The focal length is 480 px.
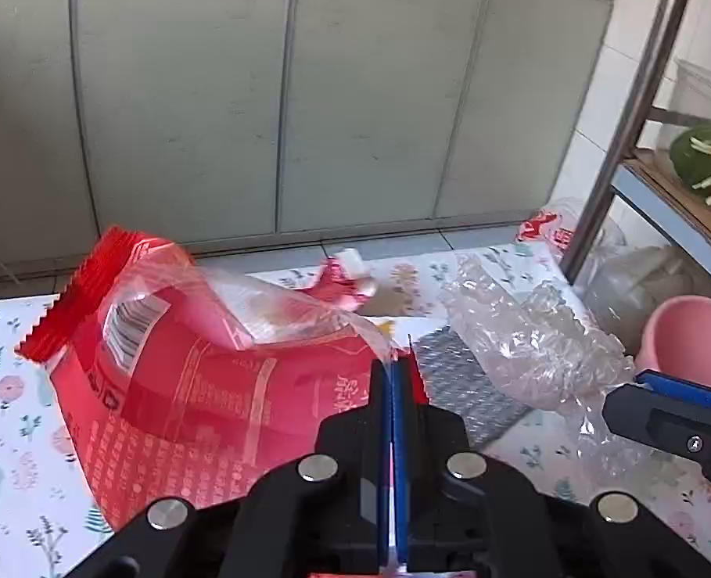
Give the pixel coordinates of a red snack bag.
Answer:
[208,386]

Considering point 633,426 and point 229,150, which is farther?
point 229,150

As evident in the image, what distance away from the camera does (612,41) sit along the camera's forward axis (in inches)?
37.29

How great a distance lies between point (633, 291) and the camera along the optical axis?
0.611 meters

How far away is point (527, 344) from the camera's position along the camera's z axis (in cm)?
16.8

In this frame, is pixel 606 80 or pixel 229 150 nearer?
pixel 229 150

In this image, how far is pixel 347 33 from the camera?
0.810 meters

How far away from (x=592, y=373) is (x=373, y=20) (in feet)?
2.747

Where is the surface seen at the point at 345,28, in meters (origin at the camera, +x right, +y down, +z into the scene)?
(-0.025, -0.480, 0.803)

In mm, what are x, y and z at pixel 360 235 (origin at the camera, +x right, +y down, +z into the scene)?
(11, -131, 1175)

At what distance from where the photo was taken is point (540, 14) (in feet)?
2.888

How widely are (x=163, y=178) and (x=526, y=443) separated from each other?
84.5 centimetres

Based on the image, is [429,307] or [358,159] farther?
[358,159]

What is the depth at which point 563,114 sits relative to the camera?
109.7 centimetres

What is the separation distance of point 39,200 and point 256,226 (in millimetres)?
490

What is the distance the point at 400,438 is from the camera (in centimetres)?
9.2

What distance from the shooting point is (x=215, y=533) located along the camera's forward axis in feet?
0.230

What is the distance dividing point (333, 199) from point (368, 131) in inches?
6.98
